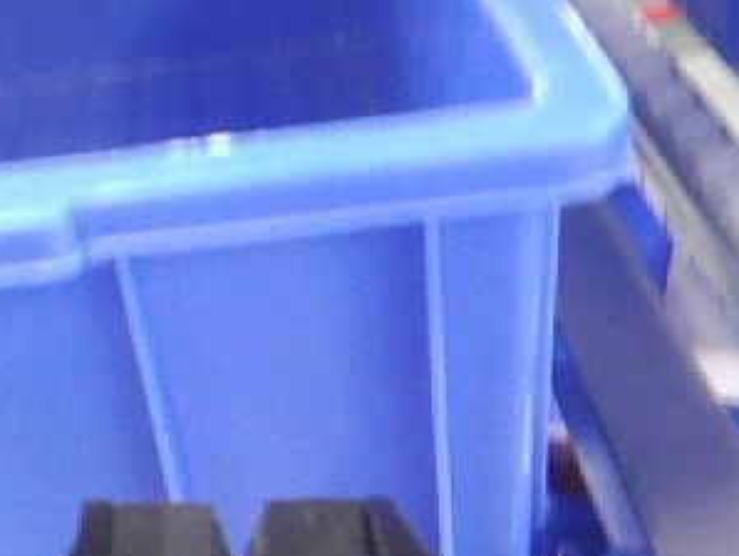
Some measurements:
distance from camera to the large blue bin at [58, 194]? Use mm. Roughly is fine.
Maybe 248 millimeters.
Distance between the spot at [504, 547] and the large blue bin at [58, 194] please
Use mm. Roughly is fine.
About 161 millimeters apart.
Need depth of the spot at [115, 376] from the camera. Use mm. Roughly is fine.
Approximately 283 millimeters.
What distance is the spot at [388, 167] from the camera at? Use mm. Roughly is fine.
I'd say 253 millimeters.
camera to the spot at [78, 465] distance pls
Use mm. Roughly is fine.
Roughly 298 millimeters from the viewpoint.
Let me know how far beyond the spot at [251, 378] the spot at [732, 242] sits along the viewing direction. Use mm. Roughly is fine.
The spot at [732, 242] is 264 millimeters farther back.
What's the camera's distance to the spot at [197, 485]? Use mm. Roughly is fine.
Estimated at 309 millimeters.
